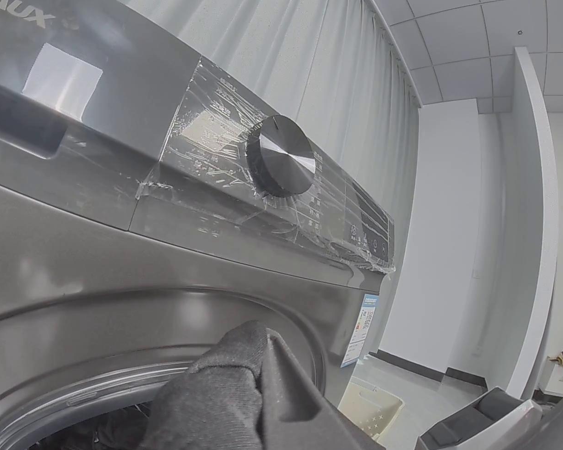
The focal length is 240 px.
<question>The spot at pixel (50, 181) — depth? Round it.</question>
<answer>Around 8 centimeters.</answer>
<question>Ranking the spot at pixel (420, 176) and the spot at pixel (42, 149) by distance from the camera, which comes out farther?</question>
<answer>The spot at pixel (420, 176) sits farther back.</answer>
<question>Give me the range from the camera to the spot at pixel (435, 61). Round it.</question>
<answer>That's 193 centimeters.</answer>
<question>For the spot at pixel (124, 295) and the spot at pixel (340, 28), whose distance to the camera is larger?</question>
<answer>The spot at pixel (340, 28) is the farther one.</answer>
